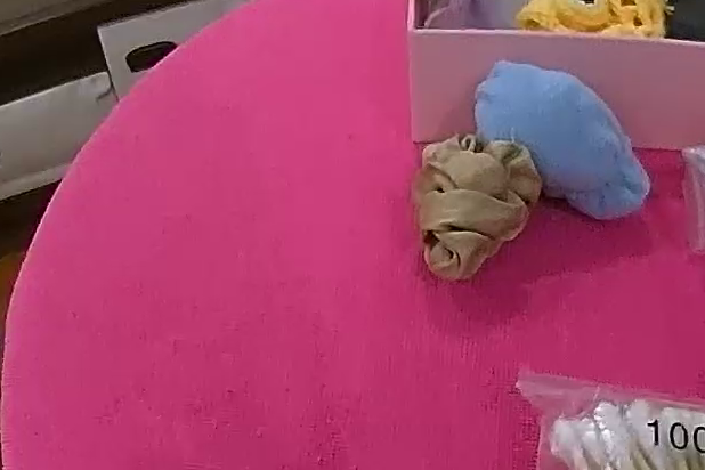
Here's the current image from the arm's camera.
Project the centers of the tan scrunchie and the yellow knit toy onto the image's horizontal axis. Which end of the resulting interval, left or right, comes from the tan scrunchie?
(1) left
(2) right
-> (1) left
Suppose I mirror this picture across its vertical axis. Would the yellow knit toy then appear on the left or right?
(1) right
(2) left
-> (2) left
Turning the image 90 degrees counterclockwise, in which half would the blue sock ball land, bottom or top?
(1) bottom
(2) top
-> (2) top
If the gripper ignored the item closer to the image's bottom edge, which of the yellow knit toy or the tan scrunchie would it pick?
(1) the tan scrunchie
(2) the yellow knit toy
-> (2) the yellow knit toy
